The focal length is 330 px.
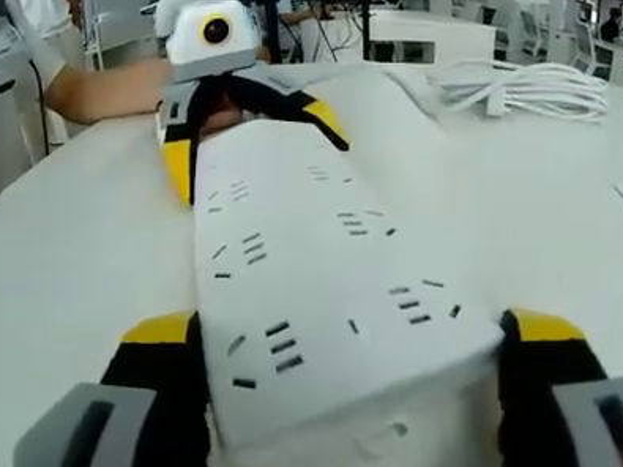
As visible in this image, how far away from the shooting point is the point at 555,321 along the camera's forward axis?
0.286 ft

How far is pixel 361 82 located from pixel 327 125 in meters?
0.23

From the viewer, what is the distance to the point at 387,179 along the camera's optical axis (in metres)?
0.23

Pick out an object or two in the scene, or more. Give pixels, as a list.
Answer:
- coiled cable [529, 90]

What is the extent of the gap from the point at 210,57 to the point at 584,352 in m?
0.30

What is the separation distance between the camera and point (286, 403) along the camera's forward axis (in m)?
0.09

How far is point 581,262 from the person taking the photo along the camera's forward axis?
0.451 feet

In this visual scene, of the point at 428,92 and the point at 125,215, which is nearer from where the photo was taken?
the point at 125,215

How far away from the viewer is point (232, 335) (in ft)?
0.36

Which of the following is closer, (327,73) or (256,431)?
(256,431)

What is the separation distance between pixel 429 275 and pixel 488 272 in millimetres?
52

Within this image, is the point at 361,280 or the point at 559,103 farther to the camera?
the point at 559,103

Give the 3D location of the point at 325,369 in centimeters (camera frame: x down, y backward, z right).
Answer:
(4.1, -9.4, 0.3)

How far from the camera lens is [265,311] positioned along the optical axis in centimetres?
11.4

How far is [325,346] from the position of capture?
10.0cm

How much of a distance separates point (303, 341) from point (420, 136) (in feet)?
0.76

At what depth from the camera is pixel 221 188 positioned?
0.591 ft

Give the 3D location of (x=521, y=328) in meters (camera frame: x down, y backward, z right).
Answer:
(0.034, -0.090, 0.066)
